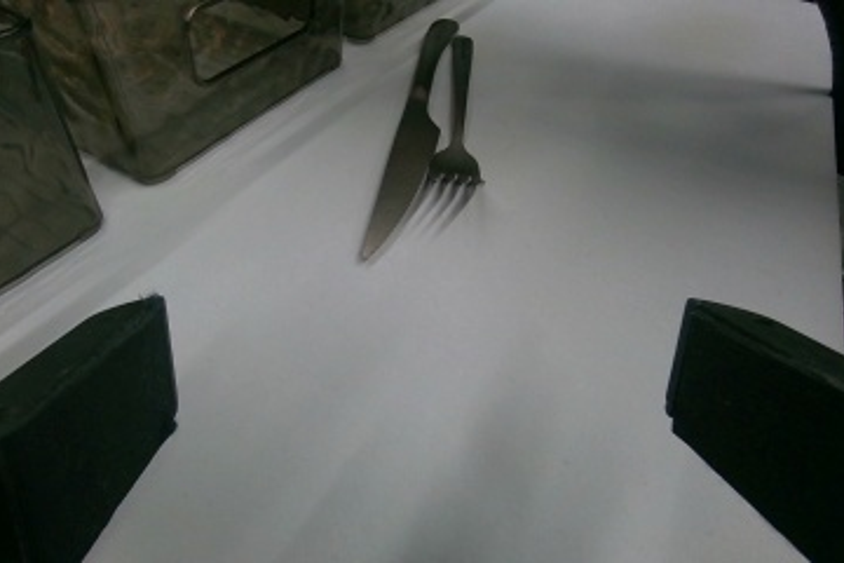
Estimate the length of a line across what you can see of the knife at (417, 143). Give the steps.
Real span ≈ 2.0 cm
Edges: (397, 137), (435, 148)
Span in the image = sqrt((435 - 397)^2 + (148 - 137)^2) = 40 px
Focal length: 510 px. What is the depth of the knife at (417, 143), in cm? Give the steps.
Distance from the camera = focal length * real span / span in the image = 510 * 2.0 / 40 = 25.5 cm
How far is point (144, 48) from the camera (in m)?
0.186
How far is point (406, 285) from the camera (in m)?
0.194
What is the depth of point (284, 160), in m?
0.239
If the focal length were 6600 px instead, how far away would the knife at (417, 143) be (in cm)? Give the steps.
Distance from the camera = focal length * real span / span in the image = 6600 * 2.0 / 40 = 330.0 cm
